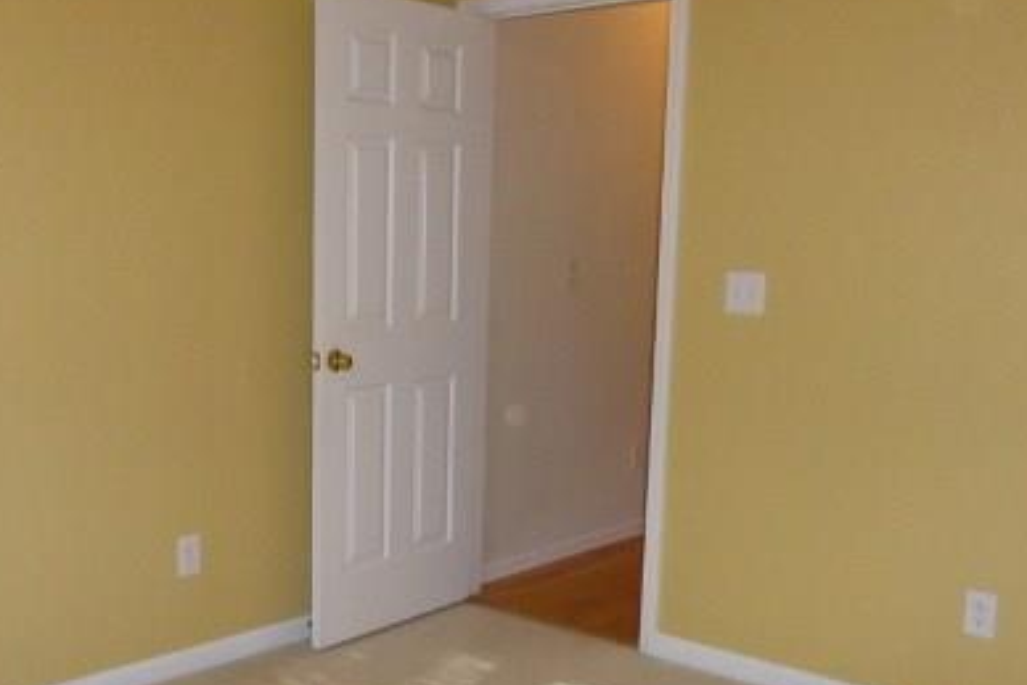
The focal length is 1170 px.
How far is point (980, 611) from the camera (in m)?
3.05
